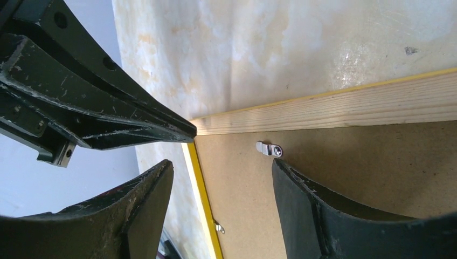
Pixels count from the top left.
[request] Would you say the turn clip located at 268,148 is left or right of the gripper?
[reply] right
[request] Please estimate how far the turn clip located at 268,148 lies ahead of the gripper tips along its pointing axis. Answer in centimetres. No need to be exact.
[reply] around 1 centimetre
